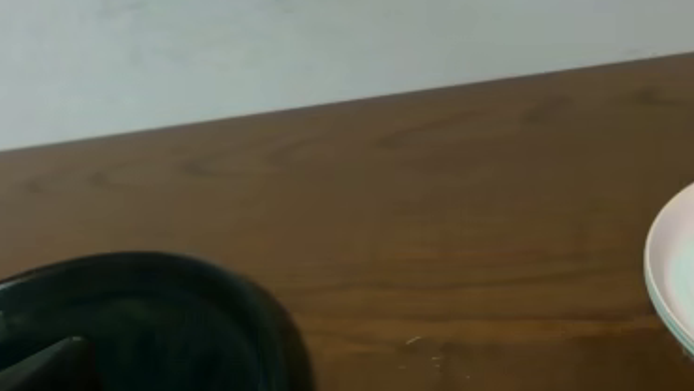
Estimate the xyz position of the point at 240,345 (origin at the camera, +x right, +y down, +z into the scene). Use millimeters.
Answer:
(-61, 86, 360)

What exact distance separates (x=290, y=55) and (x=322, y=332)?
1.109ft

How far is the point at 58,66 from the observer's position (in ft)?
2.26

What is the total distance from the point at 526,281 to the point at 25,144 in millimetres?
657

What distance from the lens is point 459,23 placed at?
55.7 cm

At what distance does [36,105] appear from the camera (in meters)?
0.73

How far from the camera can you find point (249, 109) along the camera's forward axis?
0.66 metres

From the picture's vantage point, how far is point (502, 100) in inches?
21.68

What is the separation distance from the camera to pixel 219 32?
618mm

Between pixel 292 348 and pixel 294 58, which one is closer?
pixel 292 348

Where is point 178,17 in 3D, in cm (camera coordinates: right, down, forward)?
(-16.9, -18.0, 61.9)

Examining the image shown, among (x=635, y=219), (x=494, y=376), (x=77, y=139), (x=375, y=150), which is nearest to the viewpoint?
(x=494, y=376)

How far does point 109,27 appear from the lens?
2.110 ft

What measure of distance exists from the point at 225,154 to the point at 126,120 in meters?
0.17

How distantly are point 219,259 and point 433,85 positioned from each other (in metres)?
0.28

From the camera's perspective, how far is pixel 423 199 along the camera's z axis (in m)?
0.45

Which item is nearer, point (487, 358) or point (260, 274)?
point (487, 358)

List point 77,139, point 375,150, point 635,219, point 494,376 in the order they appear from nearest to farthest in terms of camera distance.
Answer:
point 494,376 < point 635,219 < point 375,150 < point 77,139

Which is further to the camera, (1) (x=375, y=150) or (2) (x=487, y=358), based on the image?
(1) (x=375, y=150)

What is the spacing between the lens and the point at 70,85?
69.8 centimetres

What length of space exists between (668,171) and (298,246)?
263mm

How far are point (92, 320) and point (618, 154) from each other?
1.268ft

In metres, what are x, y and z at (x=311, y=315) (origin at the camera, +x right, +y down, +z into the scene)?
(-0.021, 0.073, 0.379)
